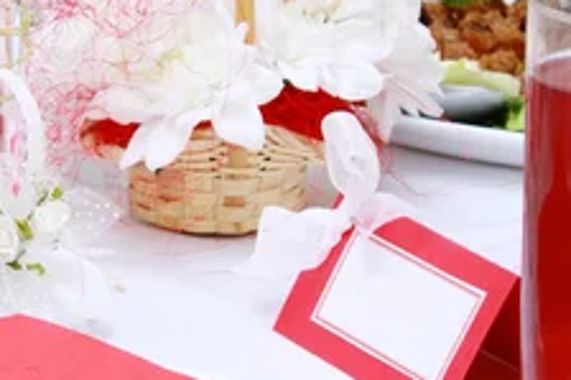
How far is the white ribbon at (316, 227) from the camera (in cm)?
134.8
